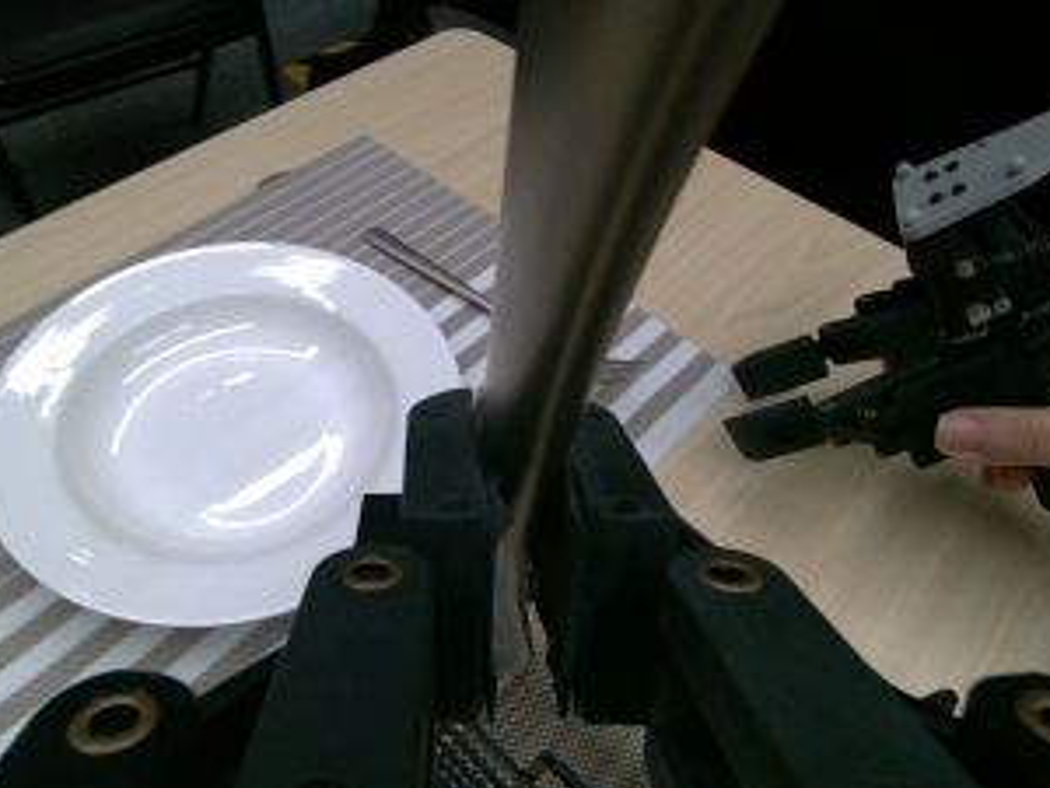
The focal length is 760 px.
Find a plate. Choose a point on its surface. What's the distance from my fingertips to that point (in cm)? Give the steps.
Where the fingertips would meet: at (509, 471), depth ≈ 11.4 cm
Plate: at (208, 422), depth ≈ 36.6 cm
Forward = object depth − fingertip depth = 36.6 − 11.4 = 25.2 cm
Right of the fingertips ≈ -12.4 cm
Down from the fingertips ≈ -0.7 cm
Total distance = √(forward² + right² + down²) = √(25.2² + (-12.4)² + (-0.7)²) = 28.1 cm
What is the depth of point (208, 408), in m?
0.371
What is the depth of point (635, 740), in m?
0.298
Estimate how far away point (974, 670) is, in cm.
31.9
